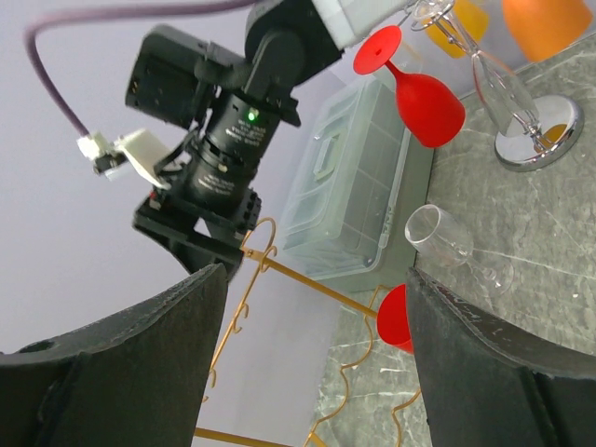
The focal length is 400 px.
The camera is separated from the point at (293,192) by 83.5 cm.
Seen from the camera, the point at (88,200) lies at a depth of 66.8 cm.
Along the camera's viewing axis, the point at (303,299) is 83.6 cm out.
The Euclidean distance from the point at (123,225) to the point at (88,200) measures 6.5 cm.
Comparing the point at (123,225) and the point at (498,47), the more distant object is the point at (498,47).
The 3D distance between the point at (498,47) and the point at (480,135) comes to 20.1 cm.
The distance of the point at (293,192) from the point at (303,299) is about 22.2 cm.
